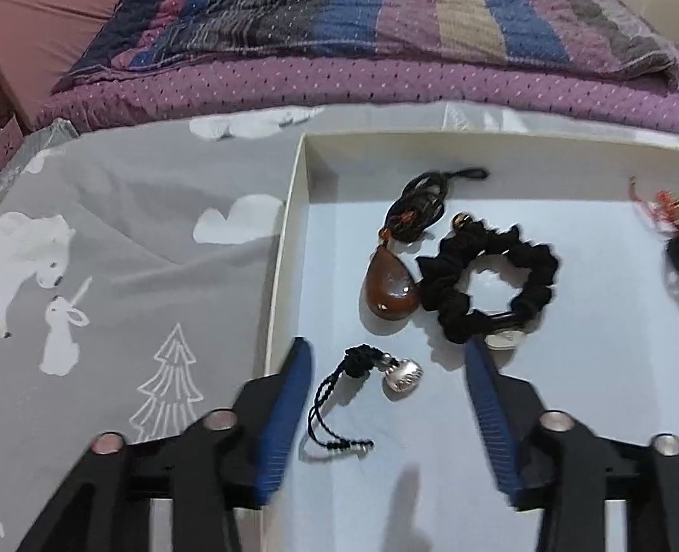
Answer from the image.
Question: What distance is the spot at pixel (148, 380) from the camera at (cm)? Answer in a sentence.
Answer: I'd estimate 18 cm.

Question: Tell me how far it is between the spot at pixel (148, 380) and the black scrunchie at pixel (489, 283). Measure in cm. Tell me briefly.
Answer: Just about 18 cm.

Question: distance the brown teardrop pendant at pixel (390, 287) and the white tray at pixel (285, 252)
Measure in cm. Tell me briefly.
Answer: Just about 5 cm.

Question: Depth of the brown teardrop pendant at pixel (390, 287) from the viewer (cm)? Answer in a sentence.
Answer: The brown teardrop pendant at pixel (390, 287) sits about 18 cm away.

